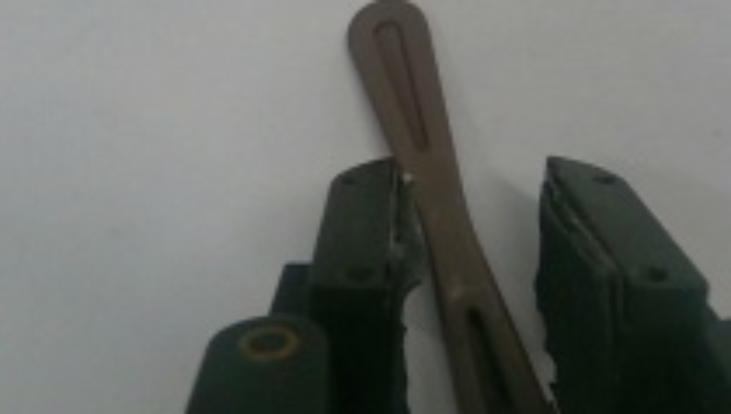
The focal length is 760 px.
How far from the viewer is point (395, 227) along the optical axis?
0.279 feet

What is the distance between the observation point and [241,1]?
130mm

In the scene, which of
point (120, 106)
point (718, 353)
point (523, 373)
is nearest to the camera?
point (718, 353)

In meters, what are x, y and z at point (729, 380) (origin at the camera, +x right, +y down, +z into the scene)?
(0.031, 0.015, 0.062)

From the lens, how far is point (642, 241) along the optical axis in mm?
76

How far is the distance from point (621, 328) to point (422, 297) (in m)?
0.047

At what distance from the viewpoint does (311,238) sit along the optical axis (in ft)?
0.397

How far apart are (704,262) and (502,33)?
0.158 ft

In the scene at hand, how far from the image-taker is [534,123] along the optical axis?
0.119 meters

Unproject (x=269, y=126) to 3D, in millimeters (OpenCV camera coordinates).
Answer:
(-16, -13, 125)

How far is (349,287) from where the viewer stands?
2.87 inches

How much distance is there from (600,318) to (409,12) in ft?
0.222

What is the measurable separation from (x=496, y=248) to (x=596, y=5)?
4.4cm

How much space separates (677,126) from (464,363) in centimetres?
5.0

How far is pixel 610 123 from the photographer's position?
0.117m

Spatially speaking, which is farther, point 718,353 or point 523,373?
point 523,373

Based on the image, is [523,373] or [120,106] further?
[120,106]

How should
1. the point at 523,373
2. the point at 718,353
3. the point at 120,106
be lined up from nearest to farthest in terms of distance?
the point at 718,353
the point at 523,373
the point at 120,106

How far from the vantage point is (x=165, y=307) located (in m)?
0.123

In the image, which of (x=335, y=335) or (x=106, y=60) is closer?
(x=335, y=335)

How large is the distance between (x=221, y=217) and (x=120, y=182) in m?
0.019

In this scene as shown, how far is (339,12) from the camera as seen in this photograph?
0.127 meters

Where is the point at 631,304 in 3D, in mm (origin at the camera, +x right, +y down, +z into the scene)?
(25, 9, 70)
